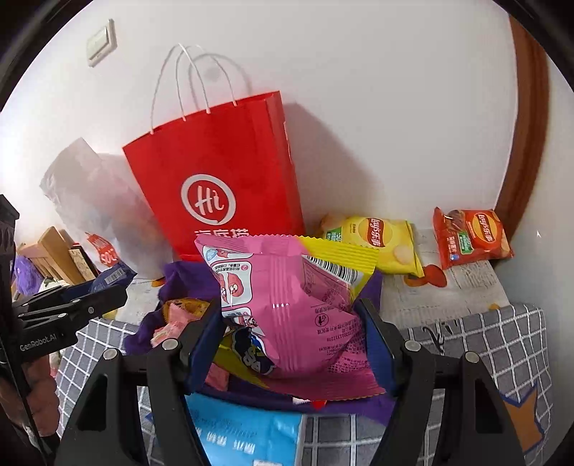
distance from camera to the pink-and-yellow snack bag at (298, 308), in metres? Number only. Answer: 0.088
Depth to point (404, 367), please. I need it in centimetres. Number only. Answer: 6.4
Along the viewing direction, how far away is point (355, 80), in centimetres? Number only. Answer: 24.7
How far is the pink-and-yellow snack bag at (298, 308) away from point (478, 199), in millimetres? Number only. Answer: 486
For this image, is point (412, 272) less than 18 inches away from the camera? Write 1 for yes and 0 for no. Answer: 1
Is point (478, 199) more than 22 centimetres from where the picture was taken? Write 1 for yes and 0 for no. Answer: 1
